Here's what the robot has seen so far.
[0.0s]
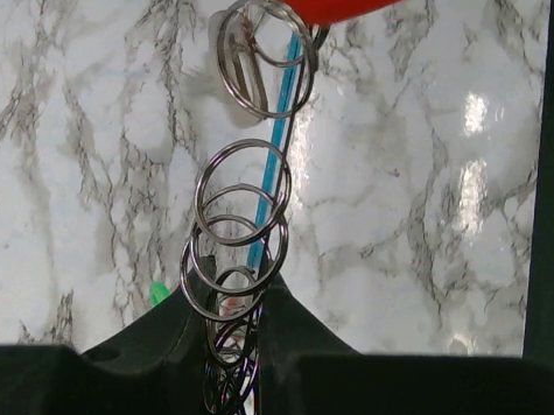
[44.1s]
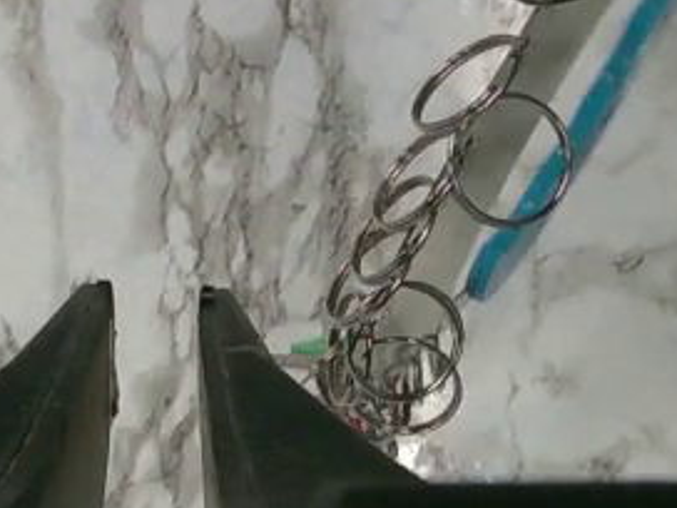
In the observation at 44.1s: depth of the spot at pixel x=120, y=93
507mm
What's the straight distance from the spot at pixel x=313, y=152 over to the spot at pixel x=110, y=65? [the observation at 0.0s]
215mm
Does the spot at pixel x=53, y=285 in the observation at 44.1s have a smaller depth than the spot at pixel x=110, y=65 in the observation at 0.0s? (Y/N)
N
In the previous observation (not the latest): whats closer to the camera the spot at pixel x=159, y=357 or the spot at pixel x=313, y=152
the spot at pixel x=159, y=357
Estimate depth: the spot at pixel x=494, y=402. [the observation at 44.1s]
461mm
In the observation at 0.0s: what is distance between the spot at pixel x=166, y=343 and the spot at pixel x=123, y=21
433mm
